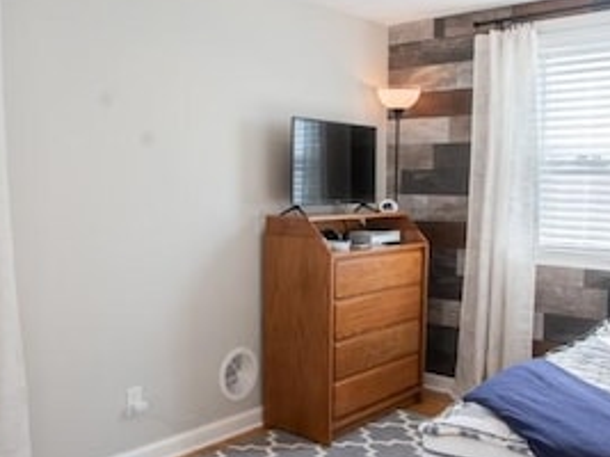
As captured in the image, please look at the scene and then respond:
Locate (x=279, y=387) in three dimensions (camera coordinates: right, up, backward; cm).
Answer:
(-15, -89, -366)

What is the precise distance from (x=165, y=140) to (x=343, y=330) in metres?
1.37

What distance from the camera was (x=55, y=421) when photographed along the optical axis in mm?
2826

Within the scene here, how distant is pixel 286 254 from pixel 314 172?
0.53 m

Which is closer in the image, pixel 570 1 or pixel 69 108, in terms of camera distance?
pixel 69 108

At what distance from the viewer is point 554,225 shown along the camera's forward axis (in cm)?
402

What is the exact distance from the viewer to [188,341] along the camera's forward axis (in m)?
3.40

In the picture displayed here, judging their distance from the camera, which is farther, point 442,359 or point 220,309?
point 442,359

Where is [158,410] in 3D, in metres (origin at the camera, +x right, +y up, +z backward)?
(-0.75, -0.92, -3.26)

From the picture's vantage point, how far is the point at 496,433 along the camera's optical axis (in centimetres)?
201

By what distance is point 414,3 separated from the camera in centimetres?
408

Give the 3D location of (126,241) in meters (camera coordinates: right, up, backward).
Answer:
(-0.86, -0.06, -3.08)

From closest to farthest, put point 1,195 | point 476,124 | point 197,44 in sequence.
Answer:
point 1,195 → point 197,44 → point 476,124

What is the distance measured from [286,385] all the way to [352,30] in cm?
235

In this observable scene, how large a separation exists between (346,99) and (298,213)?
3.53ft

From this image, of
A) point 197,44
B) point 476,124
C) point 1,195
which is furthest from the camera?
point 476,124

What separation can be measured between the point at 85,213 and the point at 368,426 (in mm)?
2003

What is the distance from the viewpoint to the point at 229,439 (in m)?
3.54

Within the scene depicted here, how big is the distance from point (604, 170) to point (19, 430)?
335 cm

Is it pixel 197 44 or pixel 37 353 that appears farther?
pixel 197 44

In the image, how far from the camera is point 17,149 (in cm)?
266

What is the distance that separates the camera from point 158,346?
3253 millimetres

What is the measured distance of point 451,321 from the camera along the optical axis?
4431 mm
